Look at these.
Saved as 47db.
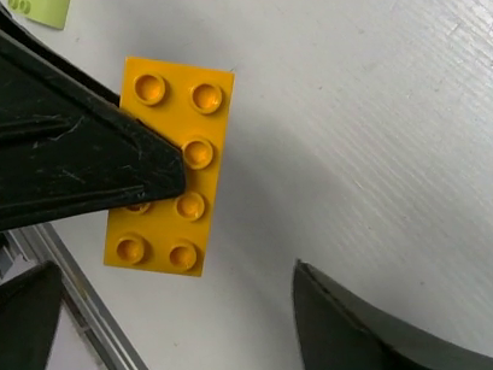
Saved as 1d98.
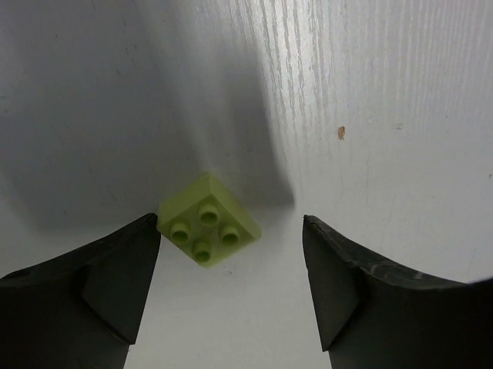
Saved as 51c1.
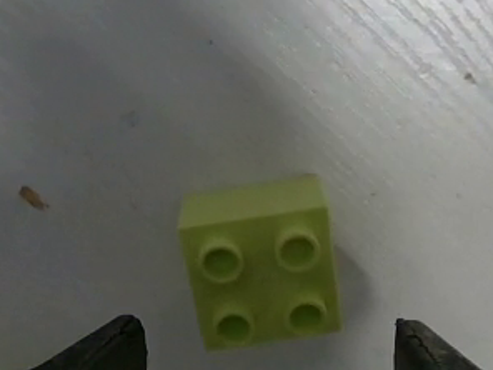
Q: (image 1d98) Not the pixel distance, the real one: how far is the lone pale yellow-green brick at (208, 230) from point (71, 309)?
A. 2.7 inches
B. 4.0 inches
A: A. 2.7 inches
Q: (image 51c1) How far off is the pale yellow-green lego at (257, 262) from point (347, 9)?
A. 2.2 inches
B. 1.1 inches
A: A. 2.2 inches
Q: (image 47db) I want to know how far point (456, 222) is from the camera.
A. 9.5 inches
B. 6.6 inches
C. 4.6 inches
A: A. 9.5 inches
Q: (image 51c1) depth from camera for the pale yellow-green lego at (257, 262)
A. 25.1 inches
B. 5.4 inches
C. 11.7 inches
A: B. 5.4 inches
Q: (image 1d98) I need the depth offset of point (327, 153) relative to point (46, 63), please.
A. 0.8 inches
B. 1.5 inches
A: B. 1.5 inches
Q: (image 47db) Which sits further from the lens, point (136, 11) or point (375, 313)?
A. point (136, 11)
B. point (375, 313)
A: A. point (136, 11)
